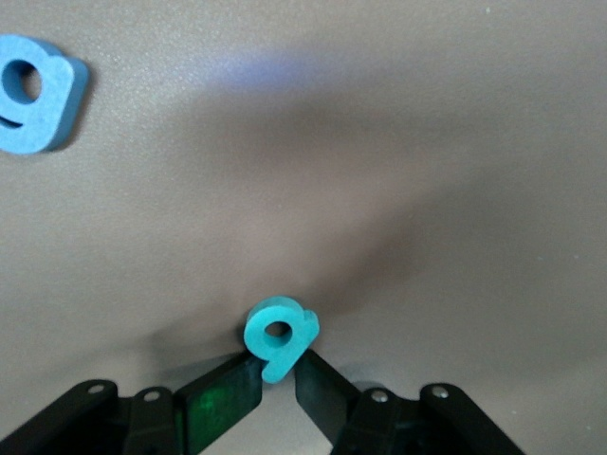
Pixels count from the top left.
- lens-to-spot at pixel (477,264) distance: 14.0 centimeters.
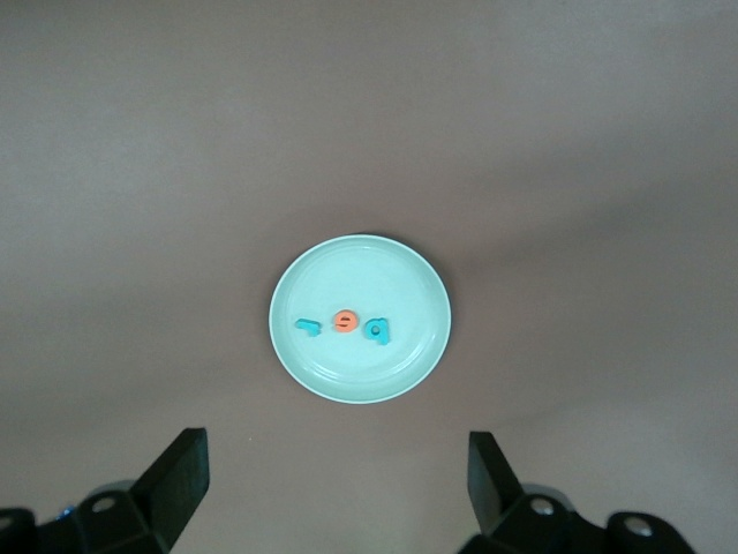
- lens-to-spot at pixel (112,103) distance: 43.5 centimeters.
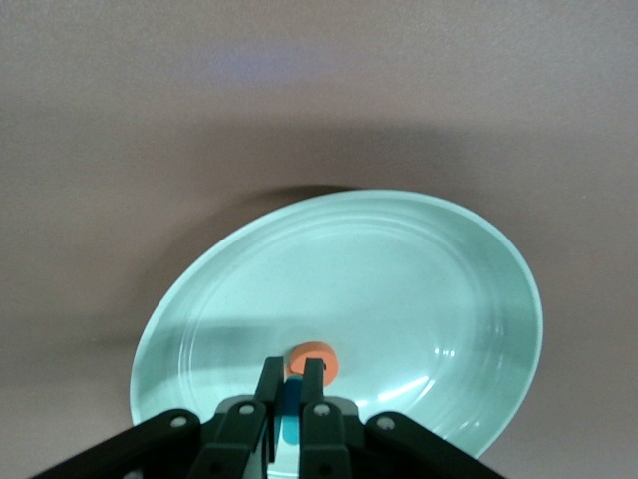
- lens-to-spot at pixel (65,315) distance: 16.6 centimeters.
